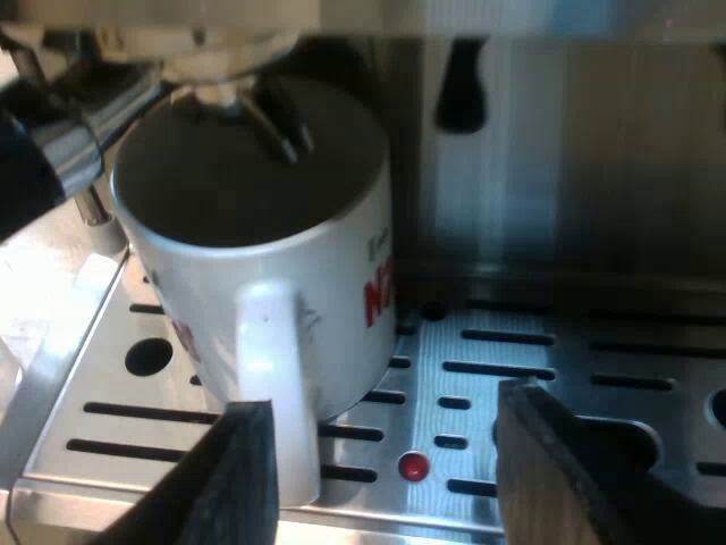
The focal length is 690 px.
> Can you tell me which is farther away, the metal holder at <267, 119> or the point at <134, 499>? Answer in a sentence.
In this photo, of the metal holder at <267, 119> and the point at <134, 499>, the more distant one is the point at <134, 499>.
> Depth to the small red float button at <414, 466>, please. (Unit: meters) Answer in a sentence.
Along the camera's viewing axis, the small red float button at <414, 466> is 0.237 meters out.
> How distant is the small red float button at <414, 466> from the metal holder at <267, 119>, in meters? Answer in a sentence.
The 3D distance between the metal holder at <267, 119> and the small red float button at <414, 466> comes to 0.126 meters.
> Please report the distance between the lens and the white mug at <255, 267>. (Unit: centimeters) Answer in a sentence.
The white mug at <255, 267> has a depth from the camera of 18.1 centimeters.
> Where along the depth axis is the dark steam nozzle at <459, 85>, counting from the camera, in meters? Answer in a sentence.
Along the camera's viewing axis, the dark steam nozzle at <459, 85> is 0.163 meters out.
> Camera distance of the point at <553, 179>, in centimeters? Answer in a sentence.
Along the camera's viewing axis, the point at <553, 179> is 24.8 centimeters out.
